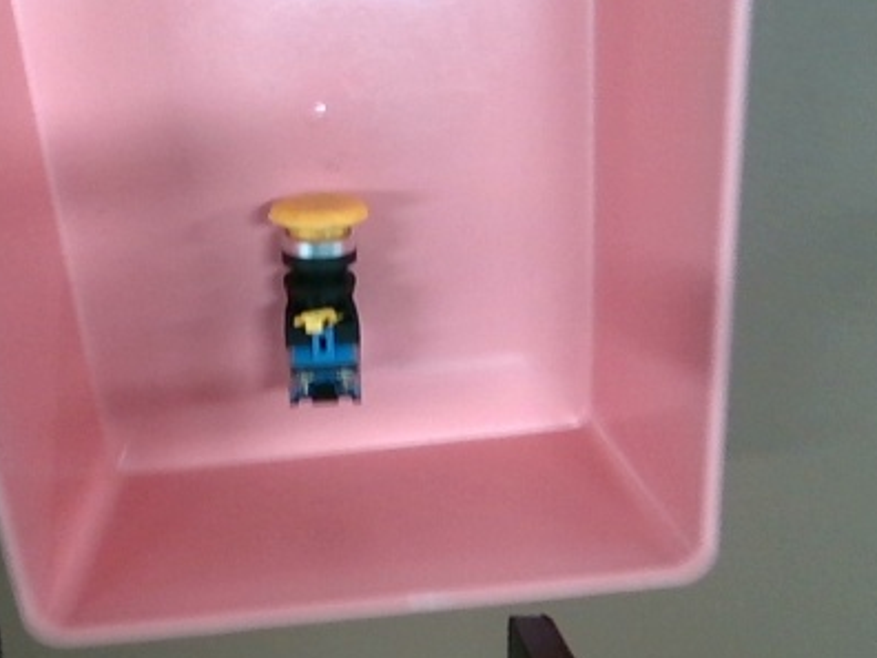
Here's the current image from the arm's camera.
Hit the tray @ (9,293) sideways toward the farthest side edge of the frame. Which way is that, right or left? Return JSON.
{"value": "right"}
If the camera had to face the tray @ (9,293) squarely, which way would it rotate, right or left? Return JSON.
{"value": "left"}
